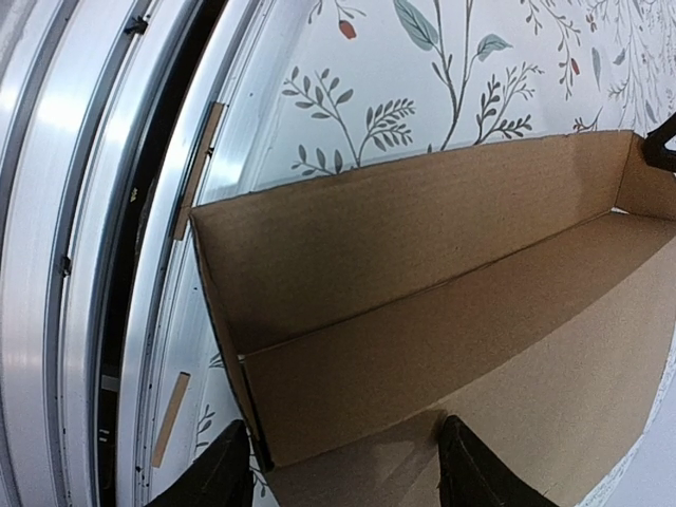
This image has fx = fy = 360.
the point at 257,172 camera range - 12.2 cm.
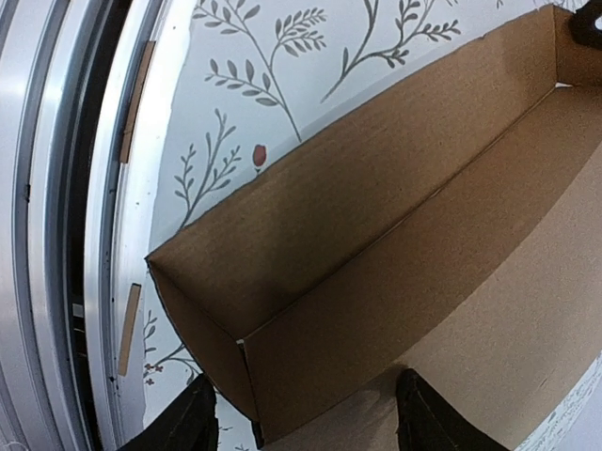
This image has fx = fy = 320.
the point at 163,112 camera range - 11.3 cm.
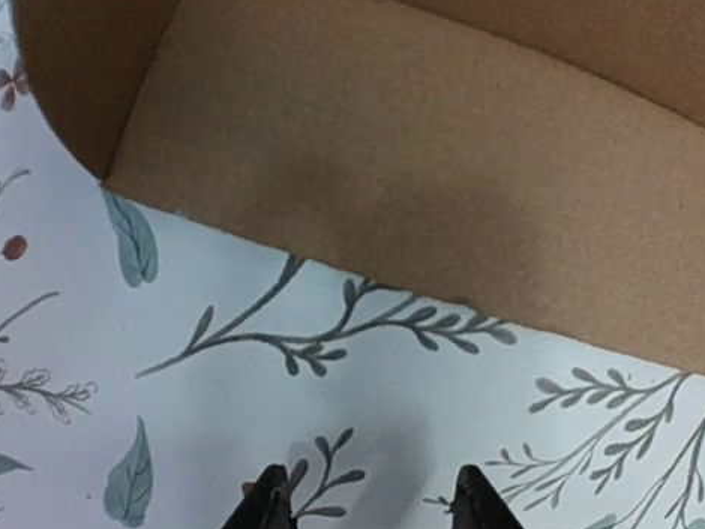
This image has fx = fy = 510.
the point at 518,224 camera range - 10.5 cm.
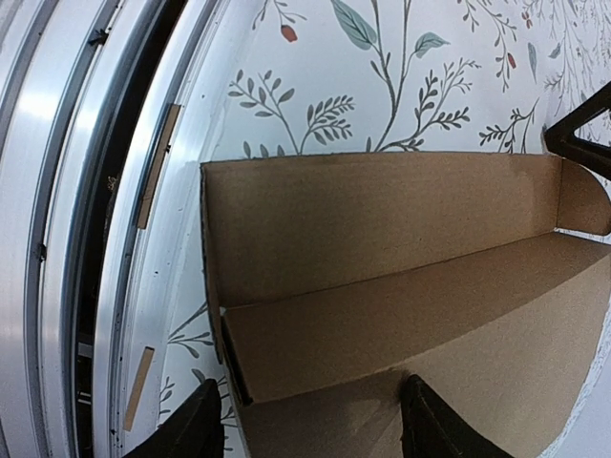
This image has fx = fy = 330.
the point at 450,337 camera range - 9.4 cm.
